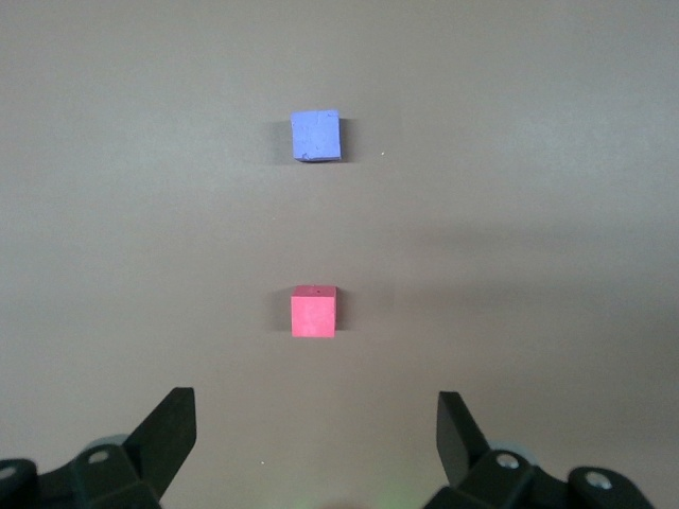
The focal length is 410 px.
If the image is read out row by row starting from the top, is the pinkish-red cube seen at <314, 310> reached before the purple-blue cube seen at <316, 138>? No.
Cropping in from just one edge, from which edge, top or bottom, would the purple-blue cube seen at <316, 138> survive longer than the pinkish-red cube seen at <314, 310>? Bottom.
